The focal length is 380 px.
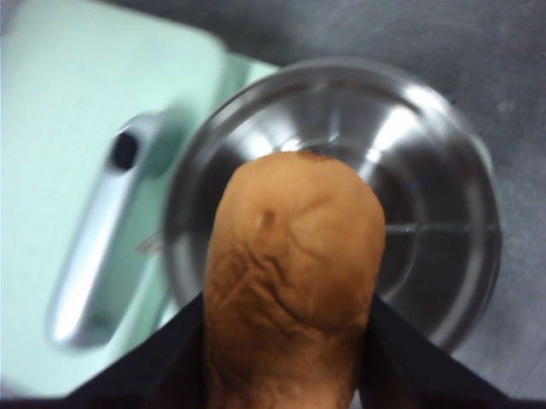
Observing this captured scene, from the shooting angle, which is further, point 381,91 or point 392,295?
point 392,295

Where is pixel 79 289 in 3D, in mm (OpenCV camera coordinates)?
(-107, 46, 207)

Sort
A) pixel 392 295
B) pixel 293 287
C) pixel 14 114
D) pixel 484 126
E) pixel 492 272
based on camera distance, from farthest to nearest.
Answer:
1. pixel 484 126
2. pixel 14 114
3. pixel 392 295
4. pixel 492 272
5. pixel 293 287

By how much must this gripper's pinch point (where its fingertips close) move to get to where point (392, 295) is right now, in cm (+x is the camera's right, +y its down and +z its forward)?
(5.6, 1.7, 7.3)

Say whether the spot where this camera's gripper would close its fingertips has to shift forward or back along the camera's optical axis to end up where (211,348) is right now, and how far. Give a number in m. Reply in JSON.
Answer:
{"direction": "back", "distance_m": 0.036}

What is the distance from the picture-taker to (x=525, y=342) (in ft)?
0.945

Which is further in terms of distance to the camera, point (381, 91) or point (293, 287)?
point (381, 91)

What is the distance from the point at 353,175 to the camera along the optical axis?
92 millimetres

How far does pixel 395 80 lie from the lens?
0.168 m

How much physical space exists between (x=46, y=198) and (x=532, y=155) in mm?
345

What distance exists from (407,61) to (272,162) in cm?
26.3

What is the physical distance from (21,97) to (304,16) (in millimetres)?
220

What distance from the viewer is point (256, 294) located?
79 millimetres

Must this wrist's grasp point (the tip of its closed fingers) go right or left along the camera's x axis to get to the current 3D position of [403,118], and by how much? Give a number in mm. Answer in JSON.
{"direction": "right", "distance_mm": 54}

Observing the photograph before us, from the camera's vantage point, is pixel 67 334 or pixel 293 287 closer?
pixel 293 287

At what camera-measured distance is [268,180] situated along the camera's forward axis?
3.34 inches

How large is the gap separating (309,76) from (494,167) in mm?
196

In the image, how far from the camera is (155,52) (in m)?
0.243

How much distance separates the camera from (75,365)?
0.804 ft

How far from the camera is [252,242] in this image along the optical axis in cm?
8.0

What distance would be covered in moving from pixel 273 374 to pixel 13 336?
0.249 meters

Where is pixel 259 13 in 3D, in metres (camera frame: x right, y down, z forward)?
(-0.017, -0.161, 0.326)

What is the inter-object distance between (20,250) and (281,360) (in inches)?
9.50

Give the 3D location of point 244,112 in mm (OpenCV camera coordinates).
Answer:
(-16, -42, 175)

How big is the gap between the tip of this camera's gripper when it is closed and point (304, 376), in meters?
0.043

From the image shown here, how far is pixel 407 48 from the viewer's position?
307mm

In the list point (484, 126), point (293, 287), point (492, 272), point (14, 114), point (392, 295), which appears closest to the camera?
point (293, 287)
